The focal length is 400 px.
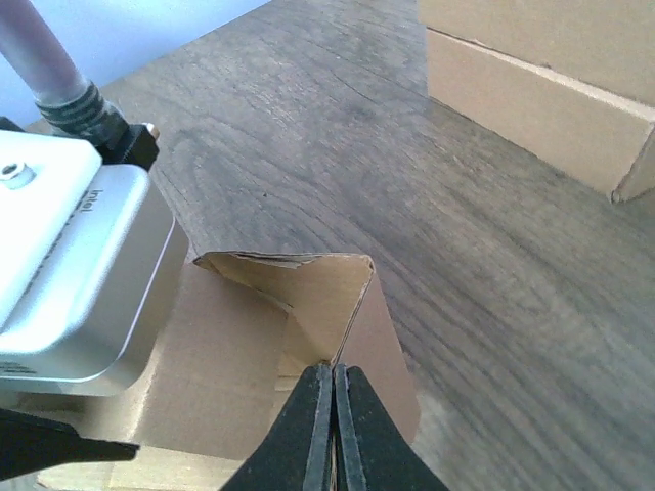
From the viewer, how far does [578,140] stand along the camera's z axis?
24.7 centimetres

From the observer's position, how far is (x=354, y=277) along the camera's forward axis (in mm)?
136

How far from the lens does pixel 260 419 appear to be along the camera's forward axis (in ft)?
0.428

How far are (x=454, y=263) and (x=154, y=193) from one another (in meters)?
0.204

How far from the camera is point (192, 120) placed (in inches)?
16.78

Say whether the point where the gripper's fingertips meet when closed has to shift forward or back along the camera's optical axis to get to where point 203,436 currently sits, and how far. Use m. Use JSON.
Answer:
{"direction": "forward", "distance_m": 0.025}

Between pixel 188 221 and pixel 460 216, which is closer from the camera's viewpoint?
pixel 460 216

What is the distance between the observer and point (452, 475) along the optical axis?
18.1 cm

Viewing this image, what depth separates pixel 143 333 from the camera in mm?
78

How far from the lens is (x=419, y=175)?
11.89 inches

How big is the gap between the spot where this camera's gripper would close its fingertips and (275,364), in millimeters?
50

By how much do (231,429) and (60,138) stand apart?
0.310 feet

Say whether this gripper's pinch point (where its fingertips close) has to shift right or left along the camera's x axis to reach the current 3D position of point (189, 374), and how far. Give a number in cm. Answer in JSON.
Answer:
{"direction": "left", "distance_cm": 4.3}

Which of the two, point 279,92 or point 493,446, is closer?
point 493,446

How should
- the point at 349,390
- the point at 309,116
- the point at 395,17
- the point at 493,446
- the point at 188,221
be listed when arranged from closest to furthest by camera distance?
the point at 349,390
the point at 493,446
the point at 188,221
the point at 309,116
the point at 395,17

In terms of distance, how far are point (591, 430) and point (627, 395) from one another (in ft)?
0.083

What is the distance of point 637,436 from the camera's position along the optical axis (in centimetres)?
17.4

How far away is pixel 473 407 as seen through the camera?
0.196 meters

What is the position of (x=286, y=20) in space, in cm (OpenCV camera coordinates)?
(-5.3, -30.3, 53.4)

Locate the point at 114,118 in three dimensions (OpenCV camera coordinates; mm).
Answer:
(-46, -28, 86)

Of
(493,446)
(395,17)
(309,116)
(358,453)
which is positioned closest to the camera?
(358,453)

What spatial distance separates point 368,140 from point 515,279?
0.170m

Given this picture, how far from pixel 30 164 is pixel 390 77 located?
1.220ft

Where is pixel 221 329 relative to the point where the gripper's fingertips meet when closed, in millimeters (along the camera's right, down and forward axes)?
(-36, -6, 37)

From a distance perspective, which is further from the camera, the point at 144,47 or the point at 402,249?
the point at 144,47

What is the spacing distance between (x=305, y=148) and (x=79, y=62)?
418 millimetres

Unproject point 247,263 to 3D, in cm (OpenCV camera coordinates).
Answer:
(-2.7, 0.6, 13.9)
